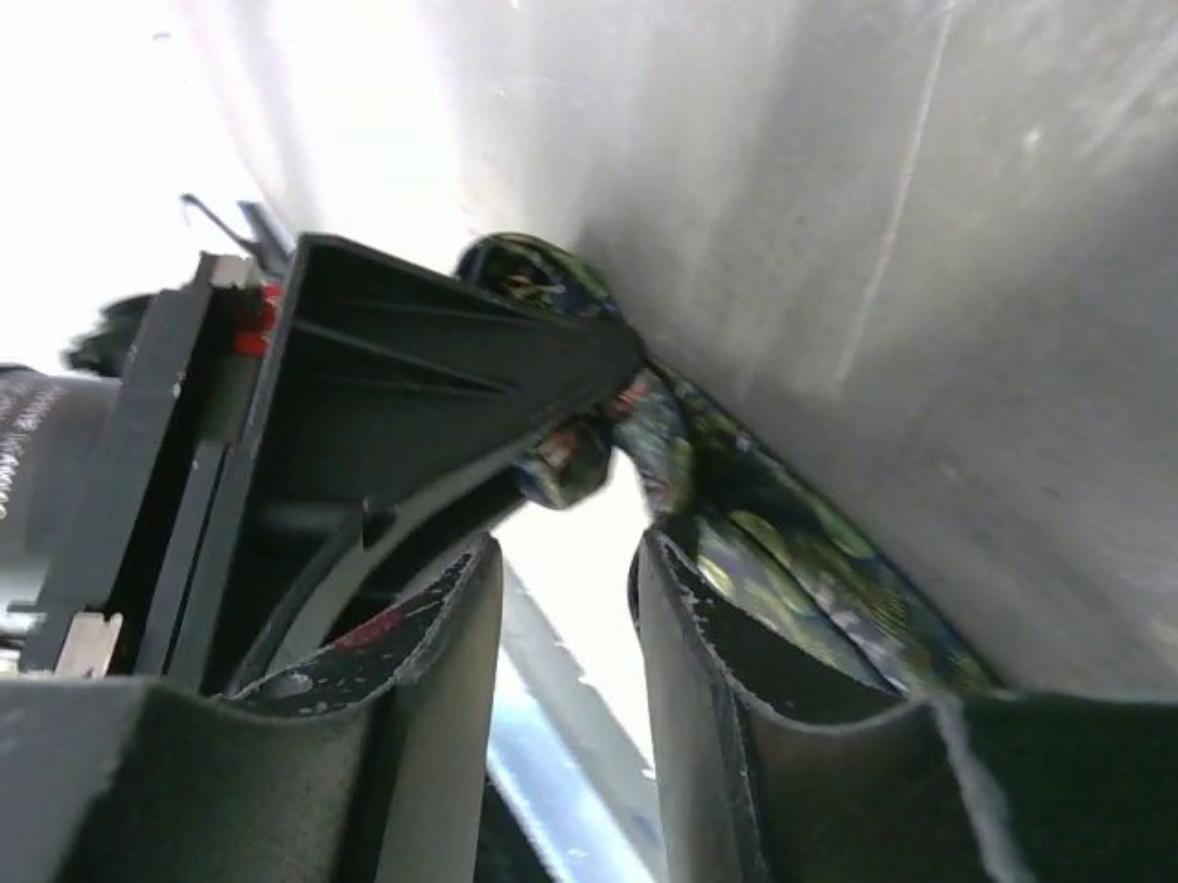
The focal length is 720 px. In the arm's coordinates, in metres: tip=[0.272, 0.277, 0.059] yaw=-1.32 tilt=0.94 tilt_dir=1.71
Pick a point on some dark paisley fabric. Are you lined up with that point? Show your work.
Dark paisley fabric: at (779, 552)
Where the gripper would land, going straight down: (707, 467)
Offset right in the picture ~ 0.022 m
Offset up in the picture ~ -0.012 m
Picture right, in the arm's axes = (cos(yaw), sin(yaw)) = (cos(-1.32), sin(-1.32)) = (0.248, -0.969)
Picture up, in the arm's axes = (-sin(yaw), cos(yaw)) = (0.969, 0.248)
Move = offset right * picture right + offset up * picture up = 0.022 * (0.248, -0.969) + (-0.012) * (0.969, 0.248) = (-0.006, -0.024) m
New position = tip + move = (0.272, 0.277) + (-0.006, -0.024) = (0.266, 0.253) m
Distance to move = sqrt((-0.006)**2 + (-0.024)**2) = 0.025 m
Lined up (within 0.02 m)? 0.025 >= 0.02, so no
